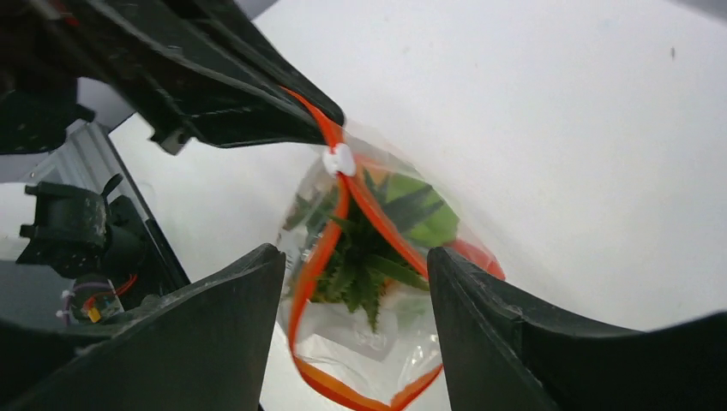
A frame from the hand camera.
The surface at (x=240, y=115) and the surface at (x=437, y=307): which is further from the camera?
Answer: the surface at (x=240, y=115)
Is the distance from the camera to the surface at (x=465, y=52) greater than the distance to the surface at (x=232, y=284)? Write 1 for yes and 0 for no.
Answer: 1
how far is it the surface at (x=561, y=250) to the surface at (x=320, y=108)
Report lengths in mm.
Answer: 324 mm
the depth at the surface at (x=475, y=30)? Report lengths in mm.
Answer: 519 mm
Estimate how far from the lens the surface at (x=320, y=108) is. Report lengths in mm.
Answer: 180 mm
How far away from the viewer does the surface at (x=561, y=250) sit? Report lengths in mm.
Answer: 386 mm
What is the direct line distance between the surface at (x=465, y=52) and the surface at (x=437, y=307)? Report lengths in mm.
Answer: 465 mm
